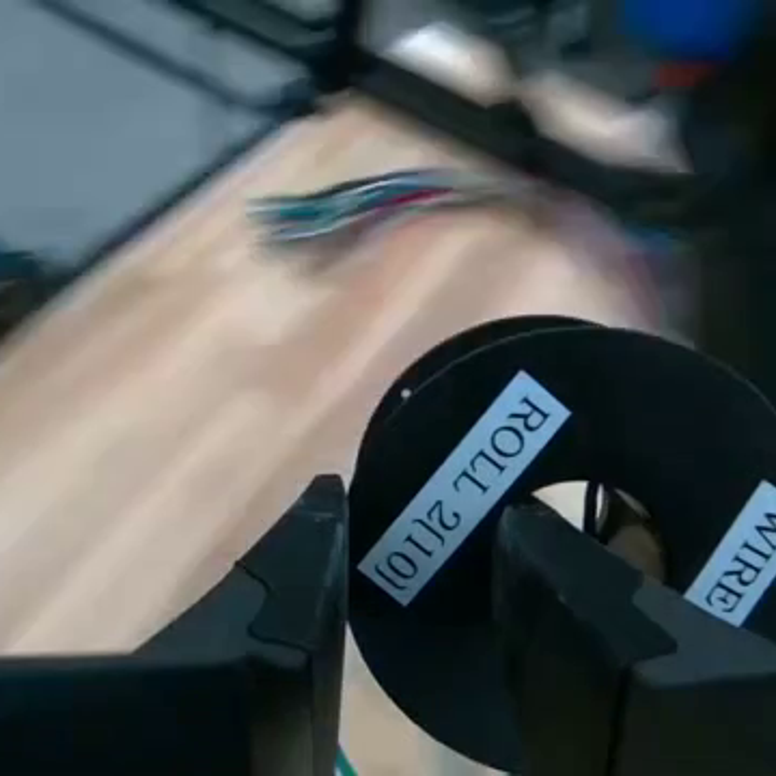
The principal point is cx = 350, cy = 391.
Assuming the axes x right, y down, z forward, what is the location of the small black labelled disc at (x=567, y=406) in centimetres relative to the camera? (3.3, 0.2, 10.7)
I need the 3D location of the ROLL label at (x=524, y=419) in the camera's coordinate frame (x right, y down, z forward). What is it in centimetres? (2.6, 0.4, 10.7)
